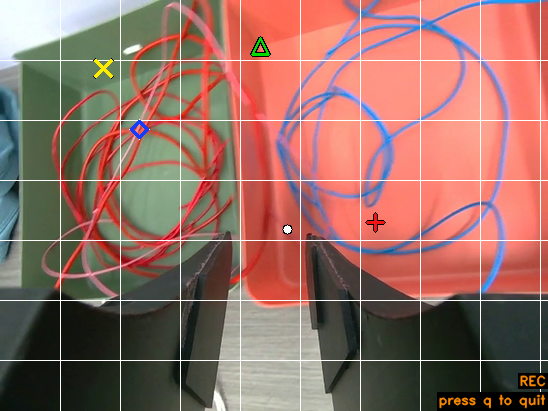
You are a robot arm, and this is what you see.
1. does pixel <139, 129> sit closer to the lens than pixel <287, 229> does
No
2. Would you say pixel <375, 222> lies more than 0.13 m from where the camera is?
Yes
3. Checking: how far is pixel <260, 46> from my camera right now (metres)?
0.266
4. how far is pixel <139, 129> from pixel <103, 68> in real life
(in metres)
0.059
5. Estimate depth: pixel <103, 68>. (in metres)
0.288
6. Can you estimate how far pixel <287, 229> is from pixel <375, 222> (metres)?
0.062
